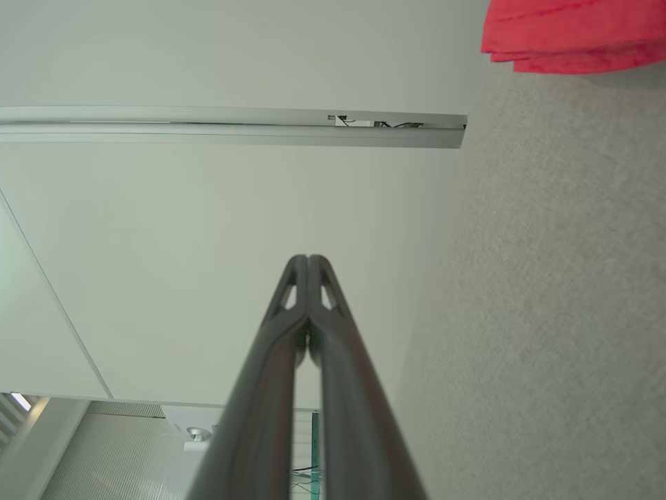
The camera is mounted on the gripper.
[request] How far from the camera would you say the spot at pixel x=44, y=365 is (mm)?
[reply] Its depth is about 1087 millimeters.
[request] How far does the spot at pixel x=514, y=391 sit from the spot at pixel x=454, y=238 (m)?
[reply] It comes to 0.176 meters.
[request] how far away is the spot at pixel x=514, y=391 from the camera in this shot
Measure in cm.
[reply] I'd say 24.5 centimeters.
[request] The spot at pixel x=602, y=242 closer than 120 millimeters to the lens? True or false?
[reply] False
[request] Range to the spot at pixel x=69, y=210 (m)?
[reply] Roughly 0.753 meters from the viewpoint.
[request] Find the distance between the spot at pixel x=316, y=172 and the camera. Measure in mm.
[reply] Around 713 millimeters.
